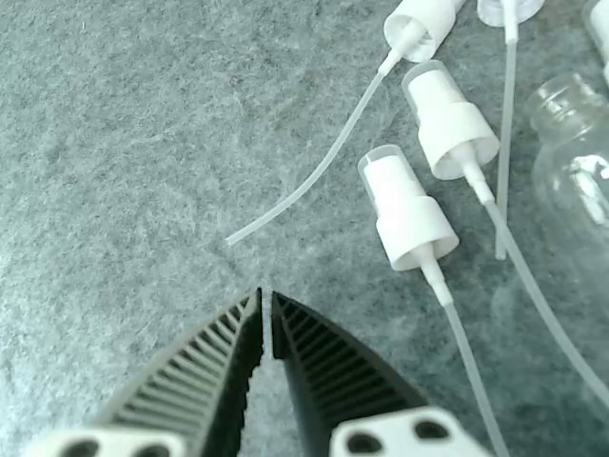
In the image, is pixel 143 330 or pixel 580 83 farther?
pixel 143 330

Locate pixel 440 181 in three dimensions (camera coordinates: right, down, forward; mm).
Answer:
(49, -18, 155)

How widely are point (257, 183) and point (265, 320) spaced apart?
5.7 centimetres

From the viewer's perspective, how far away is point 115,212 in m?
0.197

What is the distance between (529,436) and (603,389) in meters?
0.025

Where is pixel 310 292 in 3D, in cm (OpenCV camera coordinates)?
(0.3, 2.3, 15.7)

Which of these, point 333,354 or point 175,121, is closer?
point 333,354

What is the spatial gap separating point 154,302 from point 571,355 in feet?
0.488

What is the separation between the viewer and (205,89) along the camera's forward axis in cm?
20.4

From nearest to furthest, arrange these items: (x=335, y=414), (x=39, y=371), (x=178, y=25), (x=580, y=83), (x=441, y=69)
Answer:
(x=335, y=414), (x=580, y=83), (x=441, y=69), (x=39, y=371), (x=178, y=25)

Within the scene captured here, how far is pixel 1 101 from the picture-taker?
252mm

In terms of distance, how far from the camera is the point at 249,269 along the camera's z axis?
16.7 centimetres

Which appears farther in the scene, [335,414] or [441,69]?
[441,69]

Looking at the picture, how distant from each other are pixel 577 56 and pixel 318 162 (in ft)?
0.328

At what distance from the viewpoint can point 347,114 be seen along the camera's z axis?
175 mm

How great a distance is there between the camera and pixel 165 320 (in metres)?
0.172

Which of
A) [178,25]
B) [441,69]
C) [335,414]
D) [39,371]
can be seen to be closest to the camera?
[335,414]

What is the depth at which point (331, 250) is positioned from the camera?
6.28 inches

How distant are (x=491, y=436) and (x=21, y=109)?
10.90 inches

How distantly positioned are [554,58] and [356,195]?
0.086m

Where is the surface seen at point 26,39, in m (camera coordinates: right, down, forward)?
(-0.171, -0.118, 0.264)

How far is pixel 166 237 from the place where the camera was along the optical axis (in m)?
0.184

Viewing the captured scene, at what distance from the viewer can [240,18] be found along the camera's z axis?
0.695 feet
